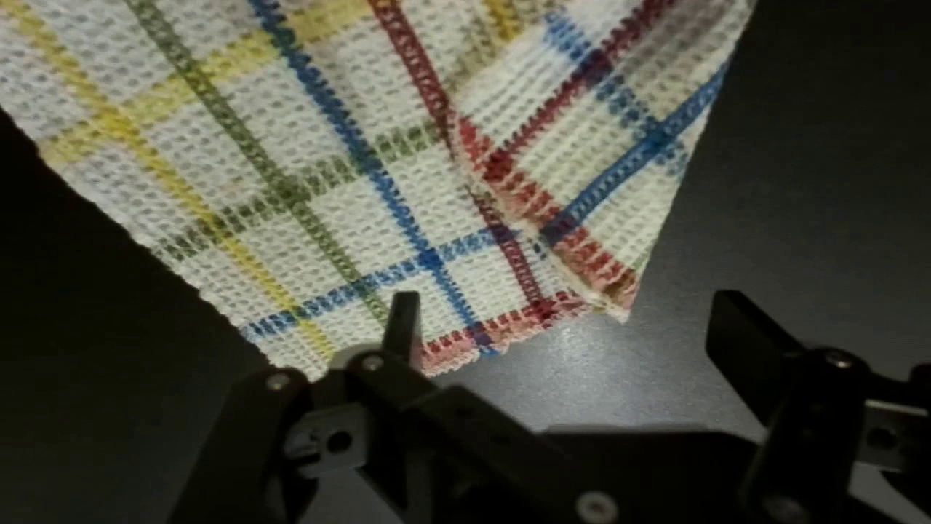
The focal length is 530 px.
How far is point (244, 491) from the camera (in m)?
0.08
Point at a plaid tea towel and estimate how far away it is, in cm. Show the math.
Position in the image: (327, 183)
Opposite edges: (72, 188), (678, 188)
Size in the image = 678 - 72 = 606 px
True size: about 18.9 cm
Distance from the camera = focal length * true size / size in the image = 530 * 18.9 / 606 = 16.5 cm
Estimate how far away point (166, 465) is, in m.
0.25
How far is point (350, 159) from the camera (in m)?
0.16
